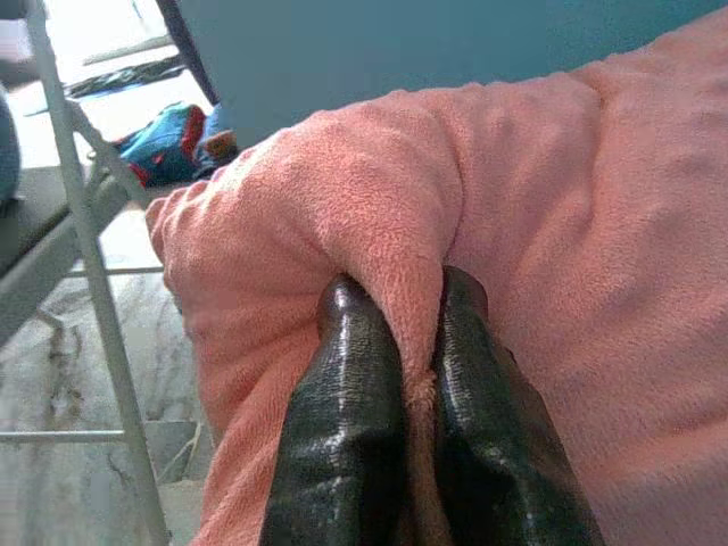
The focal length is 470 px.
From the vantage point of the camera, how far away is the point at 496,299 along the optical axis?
0.333 ft

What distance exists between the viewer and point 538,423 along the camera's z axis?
0.197ft

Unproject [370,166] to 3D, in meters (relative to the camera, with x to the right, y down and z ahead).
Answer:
(0.001, -0.022, 0.095)

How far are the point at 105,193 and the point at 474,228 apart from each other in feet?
2.017

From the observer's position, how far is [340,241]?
0.084m

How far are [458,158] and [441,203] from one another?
2.3 centimetres

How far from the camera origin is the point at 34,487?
74.6cm

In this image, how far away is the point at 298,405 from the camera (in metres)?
0.062

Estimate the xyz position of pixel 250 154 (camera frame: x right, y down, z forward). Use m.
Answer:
(-0.033, -0.033, 0.130)

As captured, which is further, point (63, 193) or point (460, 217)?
point (63, 193)

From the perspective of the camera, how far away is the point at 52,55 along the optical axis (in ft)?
1.650

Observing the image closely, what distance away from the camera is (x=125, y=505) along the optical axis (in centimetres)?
70.5

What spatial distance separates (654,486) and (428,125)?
0.092m

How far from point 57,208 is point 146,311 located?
481 millimetres

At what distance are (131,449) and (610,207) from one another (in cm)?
63.4

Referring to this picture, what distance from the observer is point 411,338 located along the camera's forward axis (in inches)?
2.63

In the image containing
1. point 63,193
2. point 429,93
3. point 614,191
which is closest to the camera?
point 614,191

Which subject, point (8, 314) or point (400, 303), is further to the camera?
point (8, 314)

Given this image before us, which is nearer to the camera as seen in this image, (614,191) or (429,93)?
(614,191)

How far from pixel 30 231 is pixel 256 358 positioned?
1.741ft

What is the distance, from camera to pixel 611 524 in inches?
2.96

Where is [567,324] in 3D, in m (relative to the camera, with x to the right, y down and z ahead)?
(0.041, 0.011, 0.094)

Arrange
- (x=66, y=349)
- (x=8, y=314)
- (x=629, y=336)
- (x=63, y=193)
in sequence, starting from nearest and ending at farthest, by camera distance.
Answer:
(x=629, y=336), (x=8, y=314), (x=63, y=193), (x=66, y=349)
